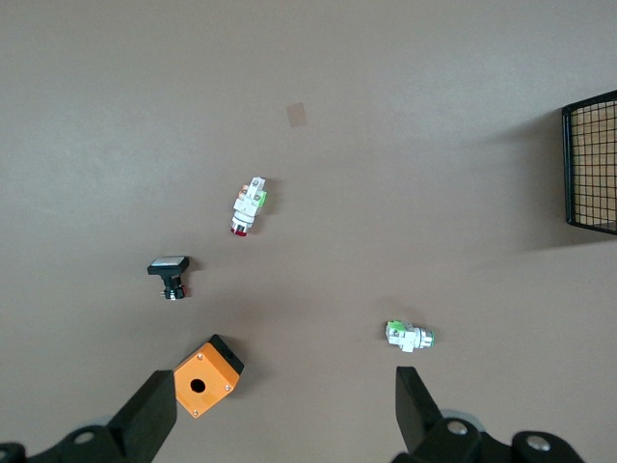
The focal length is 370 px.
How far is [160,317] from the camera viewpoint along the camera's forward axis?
1.883 feet

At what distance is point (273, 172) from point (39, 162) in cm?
34.9

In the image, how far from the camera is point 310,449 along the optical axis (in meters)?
0.593

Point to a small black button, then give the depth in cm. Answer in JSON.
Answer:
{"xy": [170, 272], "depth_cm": 52.3}

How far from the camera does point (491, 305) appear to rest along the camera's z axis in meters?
0.531

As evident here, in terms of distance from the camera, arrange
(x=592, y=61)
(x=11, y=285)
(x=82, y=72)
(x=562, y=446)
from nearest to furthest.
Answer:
(x=562, y=446), (x=592, y=61), (x=82, y=72), (x=11, y=285)

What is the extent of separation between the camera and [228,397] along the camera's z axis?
0.589 meters

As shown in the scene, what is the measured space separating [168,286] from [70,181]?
21.3 centimetres

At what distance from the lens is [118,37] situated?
1.661ft

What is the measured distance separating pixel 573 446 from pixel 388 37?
0.648 m

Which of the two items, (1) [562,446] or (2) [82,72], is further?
(2) [82,72]

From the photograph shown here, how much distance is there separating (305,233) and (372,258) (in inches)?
4.03

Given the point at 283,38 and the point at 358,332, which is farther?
the point at 358,332

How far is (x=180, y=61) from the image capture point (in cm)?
50.6

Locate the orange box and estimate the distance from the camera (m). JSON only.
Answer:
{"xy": [205, 375], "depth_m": 0.515}

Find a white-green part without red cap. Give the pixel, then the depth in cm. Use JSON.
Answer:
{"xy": [409, 336], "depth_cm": 51.1}

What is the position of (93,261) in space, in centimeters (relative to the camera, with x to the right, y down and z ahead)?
(-33.3, 4.0, 56.6)

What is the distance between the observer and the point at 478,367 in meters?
0.548

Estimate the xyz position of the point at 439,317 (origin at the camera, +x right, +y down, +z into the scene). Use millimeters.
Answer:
(185, 119, 540)

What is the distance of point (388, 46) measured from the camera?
483 millimetres
